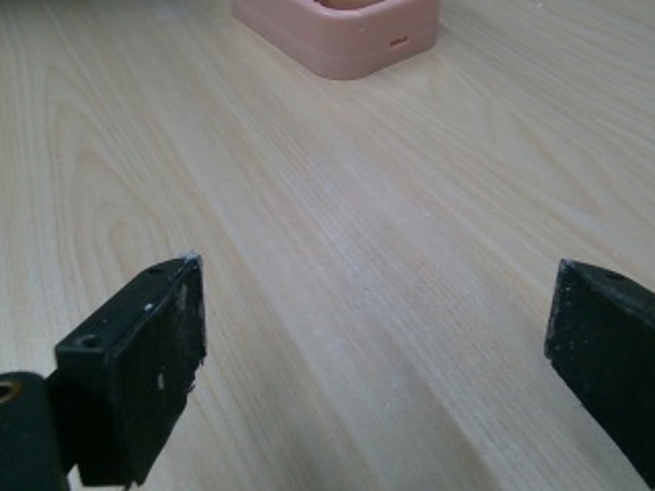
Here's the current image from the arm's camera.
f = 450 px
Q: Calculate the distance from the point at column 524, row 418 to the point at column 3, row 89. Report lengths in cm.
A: 27.4
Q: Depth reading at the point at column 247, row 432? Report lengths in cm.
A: 12.5
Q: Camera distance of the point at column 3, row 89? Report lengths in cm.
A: 22.6
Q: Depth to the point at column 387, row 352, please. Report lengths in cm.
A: 14.0
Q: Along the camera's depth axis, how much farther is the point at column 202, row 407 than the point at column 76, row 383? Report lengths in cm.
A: 6.7
